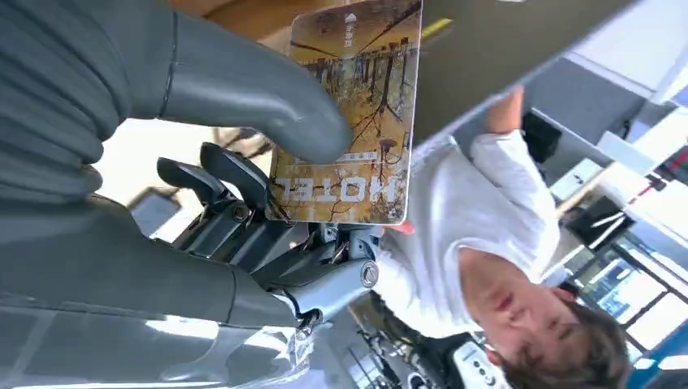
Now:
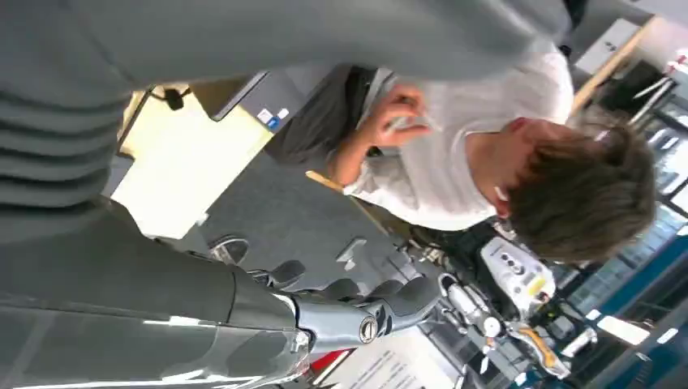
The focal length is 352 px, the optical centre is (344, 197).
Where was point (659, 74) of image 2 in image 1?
[617, 210]
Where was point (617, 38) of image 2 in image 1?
[584, 174]
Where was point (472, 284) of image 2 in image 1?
[440, 388]
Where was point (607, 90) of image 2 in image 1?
[574, 216]
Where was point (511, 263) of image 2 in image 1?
[482, 372]
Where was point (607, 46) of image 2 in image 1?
[575, 179]
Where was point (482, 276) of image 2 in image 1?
[452, 382]
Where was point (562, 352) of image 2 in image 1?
out of view
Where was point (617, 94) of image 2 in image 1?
[580, 221]
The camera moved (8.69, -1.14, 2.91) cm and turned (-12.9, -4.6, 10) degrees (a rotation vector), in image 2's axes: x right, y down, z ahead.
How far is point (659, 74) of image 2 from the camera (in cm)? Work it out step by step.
In image 1: (617, 210)
Lens distortion: small
Without the rotation = (617, 210) rotated by (12.9, 4.6, -10) degrees = (667, 72)
Shift in x = 667 - 659 = 8 px, too small to triangulate
Estimated depth ~ 237.9 cm
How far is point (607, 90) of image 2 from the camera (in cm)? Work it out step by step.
In image 1: (574, 216)
Lens distortion: small
Without the rotation = (574, 216) rotated by (12.9, 4.6, -10) degrees = (616, 88)
Shift in x = 616 - 607 = 9 px, too small to triangulate
Estimated depth ~ 252.0 cm
